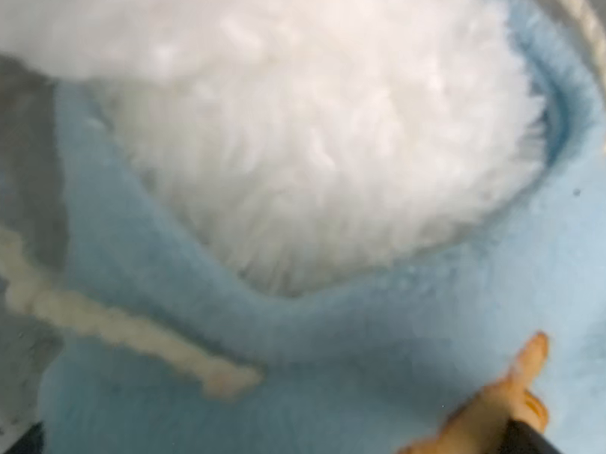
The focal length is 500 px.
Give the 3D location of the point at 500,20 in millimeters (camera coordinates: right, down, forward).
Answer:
(31, -31, 79)

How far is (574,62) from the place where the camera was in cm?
8.6

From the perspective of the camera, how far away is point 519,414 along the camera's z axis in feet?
0.323

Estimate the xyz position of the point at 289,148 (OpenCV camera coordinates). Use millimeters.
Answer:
(-2, -10, 69)

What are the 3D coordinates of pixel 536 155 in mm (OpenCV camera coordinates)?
(39, -12, 87)

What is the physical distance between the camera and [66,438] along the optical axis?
0.275ft

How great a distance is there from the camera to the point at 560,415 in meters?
0.110

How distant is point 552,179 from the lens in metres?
0.087

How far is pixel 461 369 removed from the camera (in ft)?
0.291

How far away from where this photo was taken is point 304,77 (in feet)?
0.213

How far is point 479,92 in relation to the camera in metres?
0.079

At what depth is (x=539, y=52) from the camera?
8.4 centimetres

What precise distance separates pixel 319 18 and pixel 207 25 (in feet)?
0.047

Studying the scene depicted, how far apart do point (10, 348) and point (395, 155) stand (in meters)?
0.117
